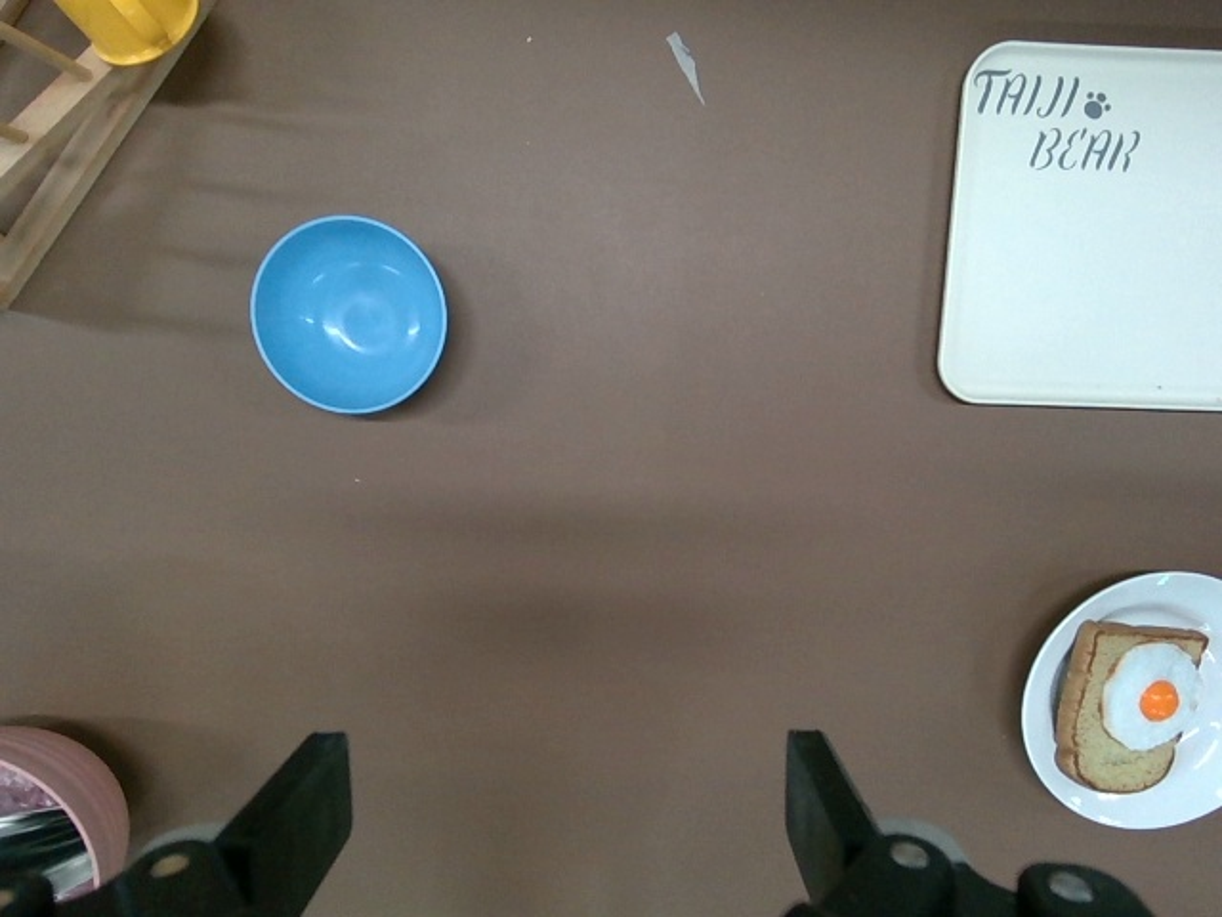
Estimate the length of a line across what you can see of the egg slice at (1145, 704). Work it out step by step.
Physical size ≈ 8.7 cm
Endpoints: (1126, 744), (1175, 646)
Apparent size = sqrt((1175 - 1126)^2 + (744 - 646)^2) = 110 px
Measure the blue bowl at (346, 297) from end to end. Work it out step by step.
Physical size ≈ 13.5 cm
Endpoints: (348, 216), (348, 413)
Apparent size = 413 - 216 = 197 px
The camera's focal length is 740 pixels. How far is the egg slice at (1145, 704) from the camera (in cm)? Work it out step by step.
Depth = focal length * physical size / apparent size = 740 * 8.7 / 110 = 58.5 cm
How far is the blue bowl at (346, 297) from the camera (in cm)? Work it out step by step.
Depth = focal length * physical size / apparent size = 740 * 13.5 / 197 = 50.7 cm
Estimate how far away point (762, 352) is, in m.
0.572
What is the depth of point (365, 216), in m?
0.547
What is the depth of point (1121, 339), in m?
0.577
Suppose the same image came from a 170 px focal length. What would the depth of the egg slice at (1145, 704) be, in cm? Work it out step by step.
Depth = focal length * physical size / apparent size = 170 * 8.7 / 110 = 13.4 cm
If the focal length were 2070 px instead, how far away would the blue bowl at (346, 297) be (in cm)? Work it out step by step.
Depth = focal length * physical size / apparent size = 2070 * 13.5 / 197 = 141.9 cm
